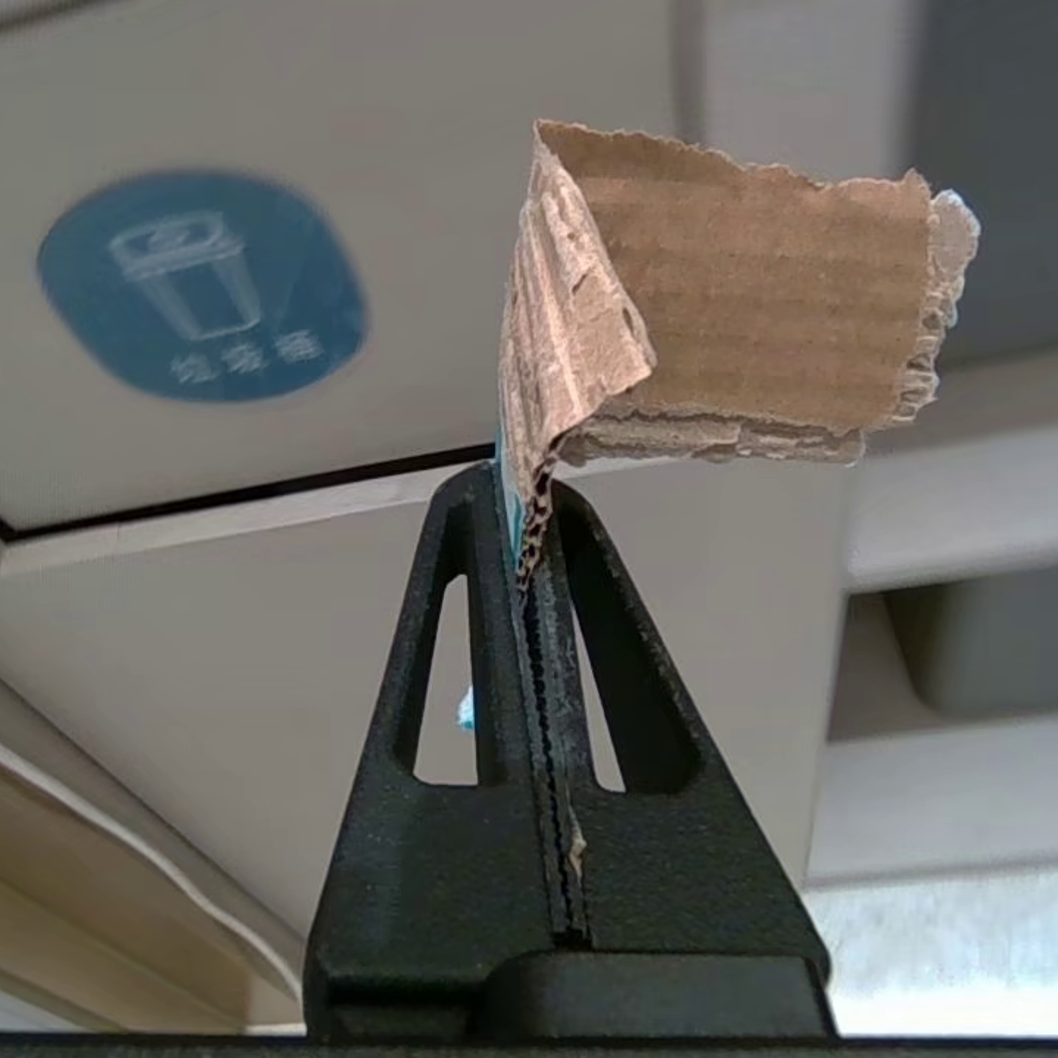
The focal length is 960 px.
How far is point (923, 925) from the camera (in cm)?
71.4
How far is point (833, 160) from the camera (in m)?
0.259
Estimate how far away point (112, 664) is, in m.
0.470
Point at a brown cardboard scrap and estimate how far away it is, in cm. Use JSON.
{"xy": [728, 318], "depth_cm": 12.5}
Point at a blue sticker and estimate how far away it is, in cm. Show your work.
Location: (199, 284)
Edge pixels: (43, 285), (357, 285)
Size in the image = 357 - 43 = 314 px
Physical size ≈ 9.8 cm
Depth = focal length · physical size / size in the image = 960 · 9.8 / 314 = 30.0 cm
